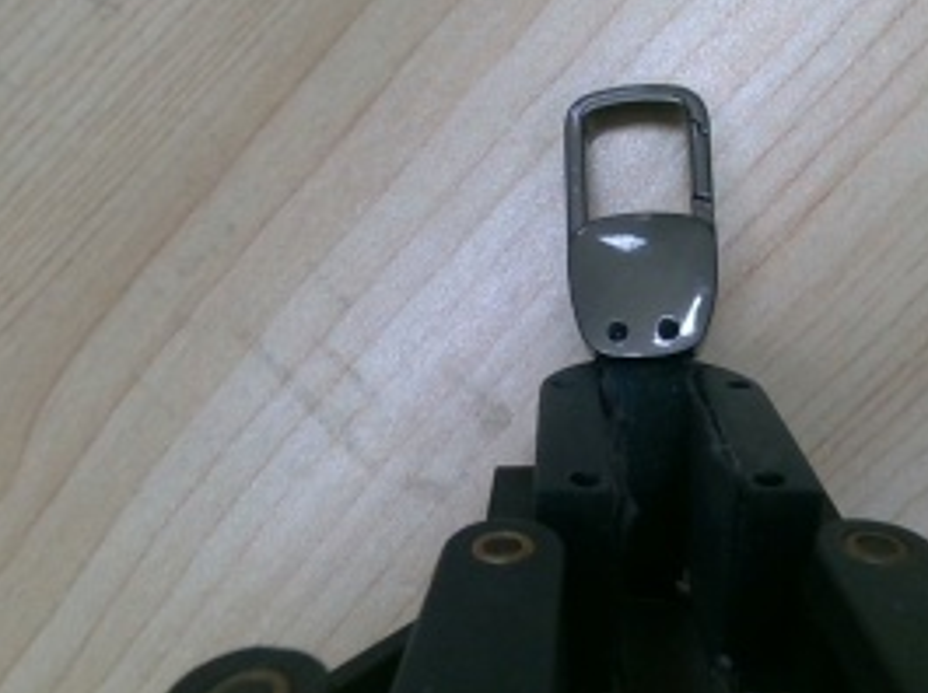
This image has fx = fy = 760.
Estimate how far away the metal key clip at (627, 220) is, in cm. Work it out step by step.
Actual size ~ 1.9 cm
Edges: (567, 223), (714, 218)
Size in the image = sqrt((714 - 567)**2 + (223 - 218)**2) = 147 px
Distance from the camera = focal length * actual size / size in the image = 760 * 1.9 / 147 = 9.8 cm
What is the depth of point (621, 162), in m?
0.12
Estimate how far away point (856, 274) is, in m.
0.12
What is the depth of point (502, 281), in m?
0.12
